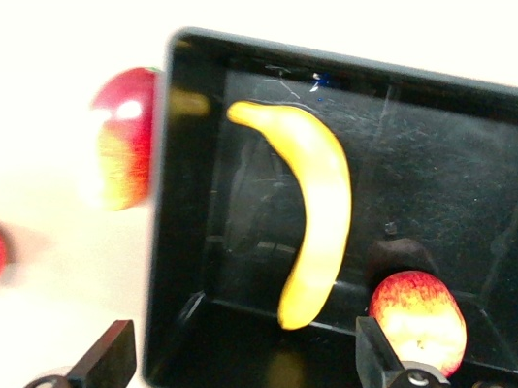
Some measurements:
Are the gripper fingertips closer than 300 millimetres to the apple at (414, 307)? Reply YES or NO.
YES.
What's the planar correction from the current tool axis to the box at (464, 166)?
156 millimetres to the right and 65 millimetres up.
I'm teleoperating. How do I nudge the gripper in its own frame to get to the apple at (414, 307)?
111 millimetres to the right, 33 millimetres down and 97 millimetres forward.
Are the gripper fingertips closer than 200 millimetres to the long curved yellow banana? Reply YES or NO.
YES.
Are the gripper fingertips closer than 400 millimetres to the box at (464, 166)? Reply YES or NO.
YES.
